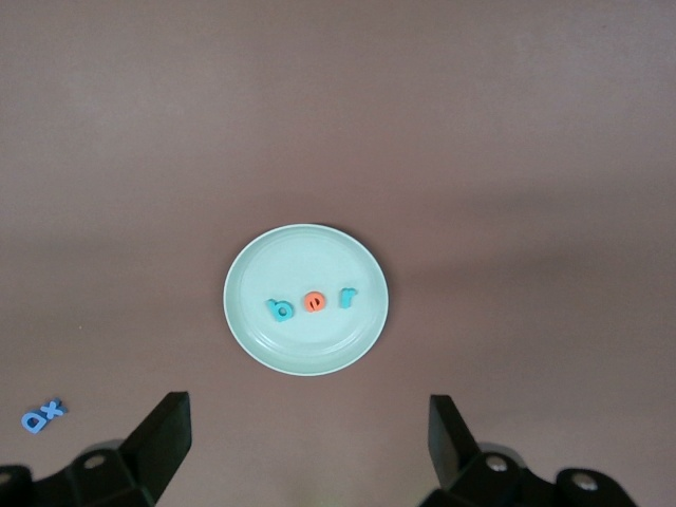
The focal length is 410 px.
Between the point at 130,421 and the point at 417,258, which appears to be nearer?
the point at 417,258

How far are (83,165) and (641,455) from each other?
2.747 feet

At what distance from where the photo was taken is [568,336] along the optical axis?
0.532 meters

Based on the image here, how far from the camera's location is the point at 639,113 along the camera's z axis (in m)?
0.454

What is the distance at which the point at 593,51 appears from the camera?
436mm

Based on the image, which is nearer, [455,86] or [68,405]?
[455,86]

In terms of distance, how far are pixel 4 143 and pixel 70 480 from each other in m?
0.516

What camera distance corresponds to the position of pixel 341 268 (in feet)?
1.656

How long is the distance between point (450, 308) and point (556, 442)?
26.4 cm

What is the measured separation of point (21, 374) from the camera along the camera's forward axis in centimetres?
54.9

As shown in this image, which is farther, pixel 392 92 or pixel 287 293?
pixel 287 293

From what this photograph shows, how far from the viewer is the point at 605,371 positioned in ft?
1.792

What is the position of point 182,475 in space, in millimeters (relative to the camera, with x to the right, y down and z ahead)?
(-234, 326, 598)

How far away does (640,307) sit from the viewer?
1.708ft

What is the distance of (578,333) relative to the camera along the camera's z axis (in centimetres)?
53.1

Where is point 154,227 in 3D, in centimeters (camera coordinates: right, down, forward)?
(-22.5, -3.3, 49.2)

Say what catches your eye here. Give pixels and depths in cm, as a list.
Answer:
- green plate (305,255): 49.9 cm

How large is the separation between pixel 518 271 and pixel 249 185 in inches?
13.54
